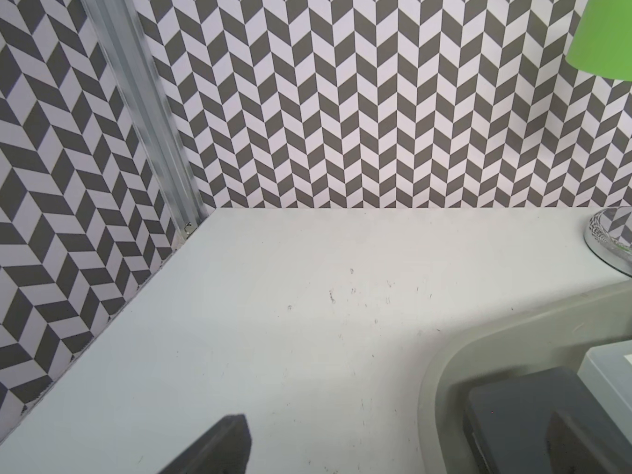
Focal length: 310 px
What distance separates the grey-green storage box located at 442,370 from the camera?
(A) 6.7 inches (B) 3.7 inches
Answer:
A
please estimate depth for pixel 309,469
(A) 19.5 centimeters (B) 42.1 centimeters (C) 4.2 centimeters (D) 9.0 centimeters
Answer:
A
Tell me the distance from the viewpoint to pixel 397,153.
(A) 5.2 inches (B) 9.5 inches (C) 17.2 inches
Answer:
C
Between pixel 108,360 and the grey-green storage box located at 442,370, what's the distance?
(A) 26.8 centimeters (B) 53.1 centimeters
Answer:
A
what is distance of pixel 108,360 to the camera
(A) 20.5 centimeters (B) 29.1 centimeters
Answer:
B
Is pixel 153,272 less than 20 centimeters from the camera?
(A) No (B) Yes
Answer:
A
